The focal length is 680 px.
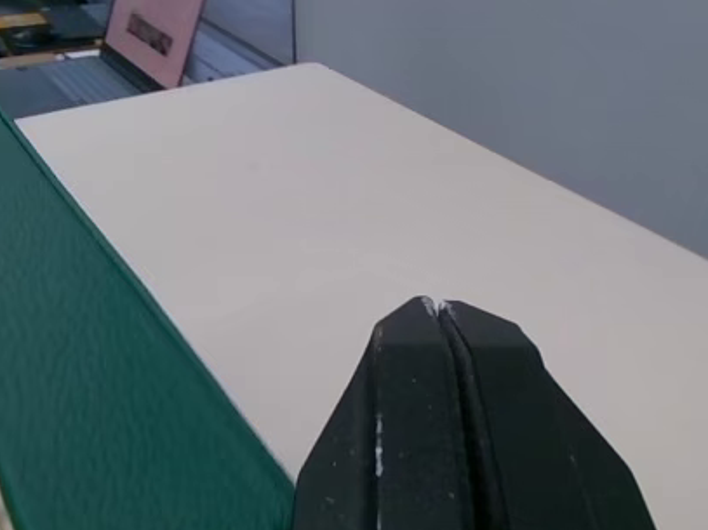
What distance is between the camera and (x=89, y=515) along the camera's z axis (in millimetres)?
97

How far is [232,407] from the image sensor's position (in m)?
0.12

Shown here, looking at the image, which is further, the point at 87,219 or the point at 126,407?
the point at 87,219

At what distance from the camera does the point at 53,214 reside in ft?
0.57

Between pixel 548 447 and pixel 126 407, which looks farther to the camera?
pixel 126 407

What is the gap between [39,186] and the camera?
184 mm

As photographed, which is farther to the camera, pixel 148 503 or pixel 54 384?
pixel 54 384

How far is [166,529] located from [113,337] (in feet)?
0.16

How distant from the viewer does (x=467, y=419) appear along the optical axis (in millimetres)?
69

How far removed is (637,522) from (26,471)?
8.9cm

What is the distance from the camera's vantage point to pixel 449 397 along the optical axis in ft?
0.23

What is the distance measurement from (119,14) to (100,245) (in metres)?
1.32

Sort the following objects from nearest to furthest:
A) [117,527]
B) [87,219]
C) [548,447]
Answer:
[548,447] → [117,527] → [87,219]

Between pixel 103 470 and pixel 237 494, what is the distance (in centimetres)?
2.2

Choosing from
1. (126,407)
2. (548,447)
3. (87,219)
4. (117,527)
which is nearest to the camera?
(548,447)

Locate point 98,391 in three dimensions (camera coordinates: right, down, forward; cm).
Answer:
(-4.4, 2.2, 12.0)

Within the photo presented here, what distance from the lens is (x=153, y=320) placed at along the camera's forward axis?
0.14 meters

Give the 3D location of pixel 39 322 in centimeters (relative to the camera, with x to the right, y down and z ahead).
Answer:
(-6.2, 1.1, 13.6)

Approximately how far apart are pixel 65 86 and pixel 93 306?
4.083 ft

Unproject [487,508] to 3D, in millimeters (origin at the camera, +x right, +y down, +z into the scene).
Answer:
(12, 22, 61)

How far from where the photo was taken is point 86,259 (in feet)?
0.52

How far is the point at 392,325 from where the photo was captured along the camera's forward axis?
84 millimetres
